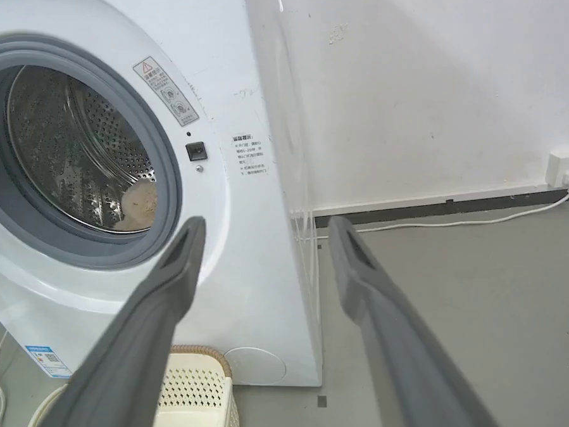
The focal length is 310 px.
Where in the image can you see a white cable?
(456, 222)

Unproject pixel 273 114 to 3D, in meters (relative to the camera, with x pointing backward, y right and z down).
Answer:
(-0.343, -0.012, -0.111)

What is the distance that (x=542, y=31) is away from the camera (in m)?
0.726

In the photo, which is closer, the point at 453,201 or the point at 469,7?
the point at 469,7

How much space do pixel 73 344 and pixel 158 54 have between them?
573 mm

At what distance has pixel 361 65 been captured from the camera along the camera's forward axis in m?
0.791

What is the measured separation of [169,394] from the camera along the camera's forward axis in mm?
560

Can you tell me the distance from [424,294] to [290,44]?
68.8cm

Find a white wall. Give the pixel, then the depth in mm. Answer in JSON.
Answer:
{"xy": [456, 78], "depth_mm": 789}

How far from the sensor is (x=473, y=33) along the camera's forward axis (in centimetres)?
73.8

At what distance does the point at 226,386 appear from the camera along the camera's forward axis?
0.445m

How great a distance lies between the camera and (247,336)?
50.4 cm

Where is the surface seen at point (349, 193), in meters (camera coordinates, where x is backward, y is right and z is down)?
(-0.967, 0.197, -0.062)

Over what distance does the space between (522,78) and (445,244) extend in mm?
448

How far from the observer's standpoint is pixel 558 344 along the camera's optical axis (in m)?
0.588

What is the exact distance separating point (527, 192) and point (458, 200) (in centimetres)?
17.9

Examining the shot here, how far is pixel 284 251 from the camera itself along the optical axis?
40.7cm

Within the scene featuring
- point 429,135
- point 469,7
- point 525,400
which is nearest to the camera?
point 525,400

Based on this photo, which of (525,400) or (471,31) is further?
(471,31)
